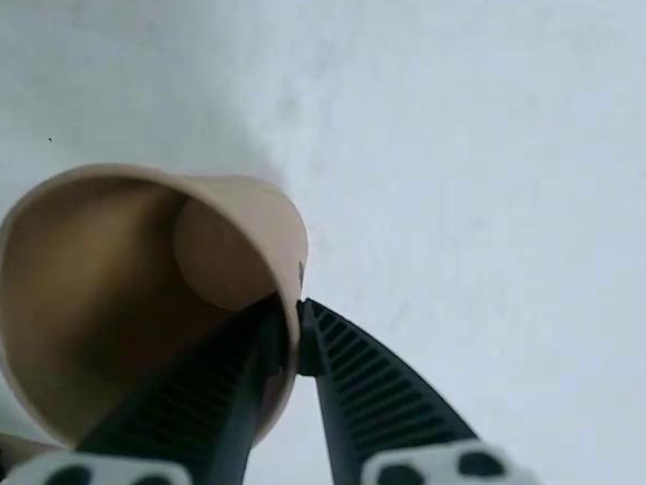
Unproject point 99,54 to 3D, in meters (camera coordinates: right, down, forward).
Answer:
(-0.080, -0.068, 0.181)

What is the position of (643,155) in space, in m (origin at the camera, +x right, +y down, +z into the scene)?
(0.126, -0.034, 0.196)

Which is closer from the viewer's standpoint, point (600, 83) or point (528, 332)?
point (600, 83)

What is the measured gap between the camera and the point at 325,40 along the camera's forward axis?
0.18m

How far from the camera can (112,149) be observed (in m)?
0.19

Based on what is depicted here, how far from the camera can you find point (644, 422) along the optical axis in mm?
244

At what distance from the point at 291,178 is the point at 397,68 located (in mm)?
57

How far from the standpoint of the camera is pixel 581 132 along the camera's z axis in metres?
0.19

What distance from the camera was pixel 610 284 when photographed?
0.709 feet

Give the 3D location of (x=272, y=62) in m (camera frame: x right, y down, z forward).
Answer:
(-0.018, -0.066, 0.183)

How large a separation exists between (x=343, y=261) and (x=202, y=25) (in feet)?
0.34

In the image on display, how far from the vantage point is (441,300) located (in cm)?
21.8

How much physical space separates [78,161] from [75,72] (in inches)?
1.30

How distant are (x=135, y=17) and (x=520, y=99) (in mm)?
143

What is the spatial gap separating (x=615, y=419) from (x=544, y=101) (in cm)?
16.2

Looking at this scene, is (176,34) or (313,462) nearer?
(176,34)

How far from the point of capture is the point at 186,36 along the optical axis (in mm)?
179

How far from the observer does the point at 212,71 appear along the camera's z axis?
0.18 metres

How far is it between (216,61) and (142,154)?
1.82 inches

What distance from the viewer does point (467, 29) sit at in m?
0.18
